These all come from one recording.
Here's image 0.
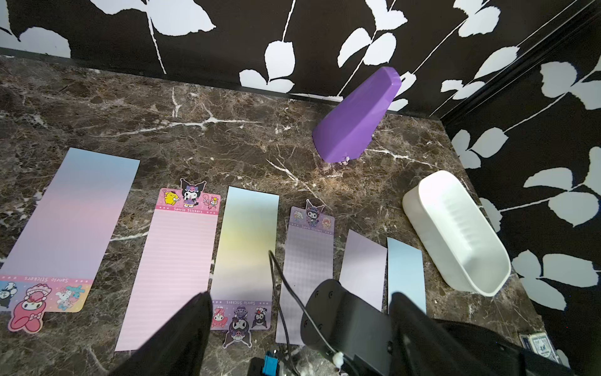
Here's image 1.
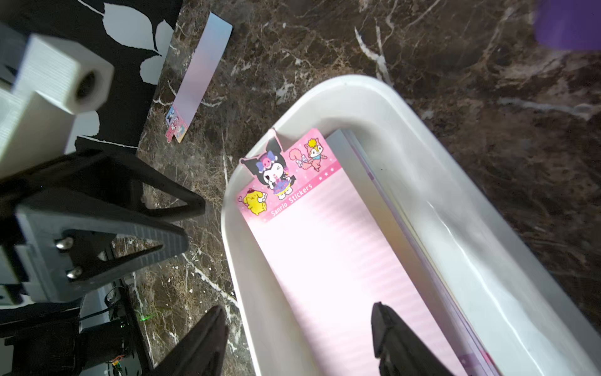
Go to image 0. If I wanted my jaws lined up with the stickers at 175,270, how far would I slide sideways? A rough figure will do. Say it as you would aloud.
left eighteen centimetres
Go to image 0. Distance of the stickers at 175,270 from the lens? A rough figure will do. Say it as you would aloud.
thirty-one centimetres
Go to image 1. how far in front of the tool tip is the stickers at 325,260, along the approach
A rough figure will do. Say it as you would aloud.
six centimetres
